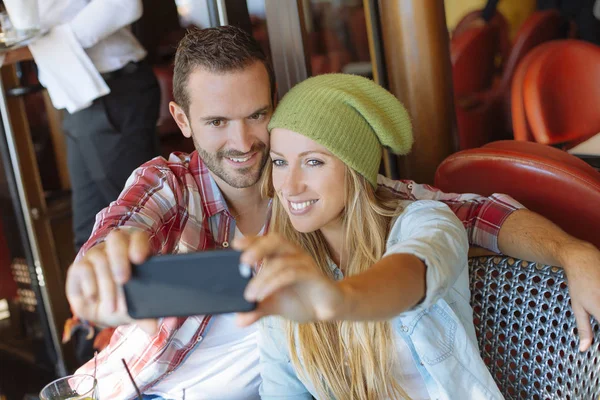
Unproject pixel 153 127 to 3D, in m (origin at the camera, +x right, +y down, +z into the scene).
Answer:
(-0.53, -0.26, 2.60)

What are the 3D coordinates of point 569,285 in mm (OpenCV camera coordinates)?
(463, 147, 1232)

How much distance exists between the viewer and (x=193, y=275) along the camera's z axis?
0.83 metres

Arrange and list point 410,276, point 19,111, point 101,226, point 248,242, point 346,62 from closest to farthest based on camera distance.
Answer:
point 248,242
point 410,276
point 101,226
point 19,111
point 346,62

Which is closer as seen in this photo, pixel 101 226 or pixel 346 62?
pixel 101 226

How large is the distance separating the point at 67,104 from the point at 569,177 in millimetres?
1668

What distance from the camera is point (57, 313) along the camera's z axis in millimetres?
3061

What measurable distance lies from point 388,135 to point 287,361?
52cm

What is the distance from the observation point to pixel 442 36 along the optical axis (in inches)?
81.6

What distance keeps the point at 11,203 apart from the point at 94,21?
105 cm

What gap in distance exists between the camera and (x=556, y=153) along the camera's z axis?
4.98ft

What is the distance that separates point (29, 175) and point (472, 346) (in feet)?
7.20

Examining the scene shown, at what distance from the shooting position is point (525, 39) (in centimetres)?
341

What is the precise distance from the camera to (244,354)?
5.82ft

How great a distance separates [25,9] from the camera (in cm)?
213

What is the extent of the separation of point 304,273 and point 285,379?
715 millimetres

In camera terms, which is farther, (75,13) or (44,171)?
(44,171)

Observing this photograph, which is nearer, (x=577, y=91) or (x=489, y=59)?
(x=577, y=91)

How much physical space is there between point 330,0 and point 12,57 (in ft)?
10.5

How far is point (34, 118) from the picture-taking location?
119 inches

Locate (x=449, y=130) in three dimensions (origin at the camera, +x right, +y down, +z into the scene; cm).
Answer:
(44, -21, 212)

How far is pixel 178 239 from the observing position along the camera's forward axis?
1709 mm

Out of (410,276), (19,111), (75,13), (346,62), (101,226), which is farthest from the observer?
(346,62)
